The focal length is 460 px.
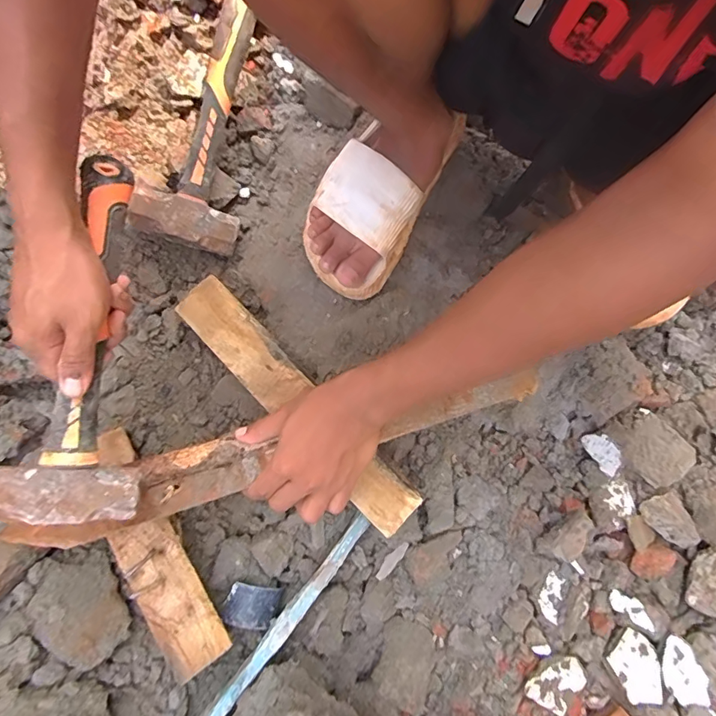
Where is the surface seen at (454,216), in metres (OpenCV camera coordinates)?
(0.124, -0.181, 0.594)

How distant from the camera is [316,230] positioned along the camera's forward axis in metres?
0.511

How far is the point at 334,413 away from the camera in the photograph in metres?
0.392

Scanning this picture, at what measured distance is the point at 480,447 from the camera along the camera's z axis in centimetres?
54.0

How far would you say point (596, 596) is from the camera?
0.521 meters

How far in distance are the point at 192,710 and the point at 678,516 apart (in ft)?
1.823

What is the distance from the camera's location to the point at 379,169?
487mm

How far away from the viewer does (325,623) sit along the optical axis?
482mm

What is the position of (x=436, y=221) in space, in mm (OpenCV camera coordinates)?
(98, -171, 583)

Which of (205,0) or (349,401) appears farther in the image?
(205,0)

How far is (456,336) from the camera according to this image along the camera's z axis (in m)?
0.325

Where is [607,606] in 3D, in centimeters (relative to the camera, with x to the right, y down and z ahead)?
(27.7, 27.6, 51.5)

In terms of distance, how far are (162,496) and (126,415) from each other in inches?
5.63

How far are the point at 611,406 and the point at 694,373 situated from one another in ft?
0.476

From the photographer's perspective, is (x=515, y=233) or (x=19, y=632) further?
(x=515, y=233)

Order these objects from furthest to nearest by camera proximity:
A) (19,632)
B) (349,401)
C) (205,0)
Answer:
(205,0)
(19,632)
(349,401)

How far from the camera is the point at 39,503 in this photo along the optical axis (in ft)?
1.051

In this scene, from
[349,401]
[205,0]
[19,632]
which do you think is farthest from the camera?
[205,0]

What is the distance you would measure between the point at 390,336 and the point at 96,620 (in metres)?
0.416

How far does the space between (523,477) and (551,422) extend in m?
0.073

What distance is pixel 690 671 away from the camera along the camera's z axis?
19.22 inches

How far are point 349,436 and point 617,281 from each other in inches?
9.18

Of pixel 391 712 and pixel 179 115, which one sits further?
pixel 179 115
